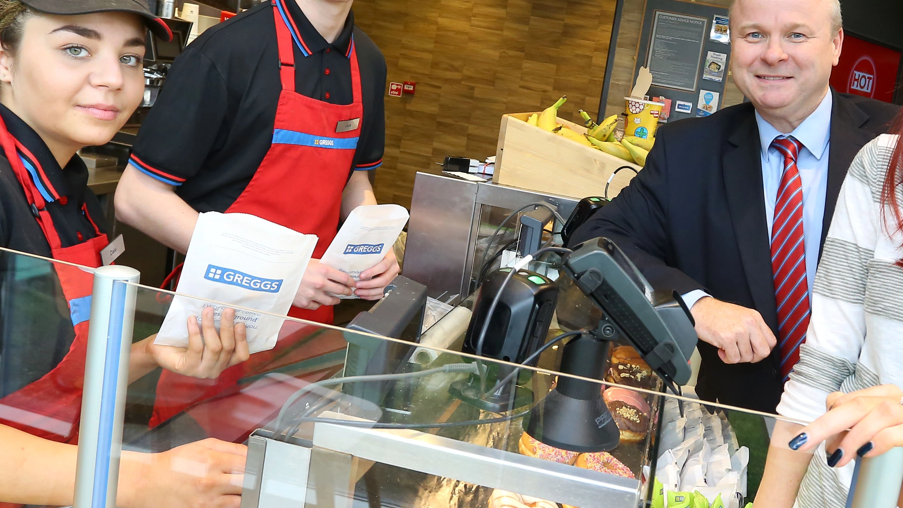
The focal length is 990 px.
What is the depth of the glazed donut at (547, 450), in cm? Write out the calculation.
Endpoints: (519, 441), (574, 462)
Actual size ≈ 5.7 cm
Size in pixels = √((574 - 519)² + (462 - 441)²) = 59 px
Distance = focal length · actual size / size in pixels = 990 · 5.7 / 59 = 95.6 cm
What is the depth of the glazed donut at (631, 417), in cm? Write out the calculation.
Endpoints: (617, 385), (640, 441)
Actual size ≈ 5.7 cm
Size in pixels = √((640 - 617)² + (441 - 385)²) = 61 px
Distance = focal length · actual size / size in pixels = 990 · 5.7 / 61 = 92.5 cm
